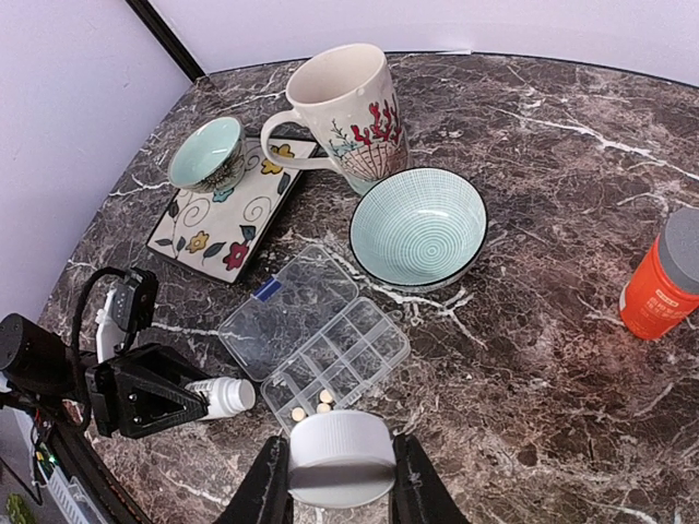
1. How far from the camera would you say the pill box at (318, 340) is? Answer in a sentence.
The pill box at (318, 340) appears at a camera distance of 33.0 centimeters.
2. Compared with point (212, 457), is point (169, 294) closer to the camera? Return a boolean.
False
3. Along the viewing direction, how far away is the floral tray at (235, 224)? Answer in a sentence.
Looking through the camera, the floral tray at (235, 224) is about 44.4 centimeters away.
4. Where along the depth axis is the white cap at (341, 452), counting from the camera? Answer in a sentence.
The white cap at (341, 452) lies at roughly 7.4 centimeters from the camera.
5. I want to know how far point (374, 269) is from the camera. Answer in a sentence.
Point (374, 269) lies at roughly 28.9 centimeters from the camera.
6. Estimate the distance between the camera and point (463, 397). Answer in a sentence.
Point (463, 397) is at a depth of 26.6 centimeters.
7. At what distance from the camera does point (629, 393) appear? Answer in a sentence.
Point (629, 393) appears at a camera distance of 21.2 centimeters.
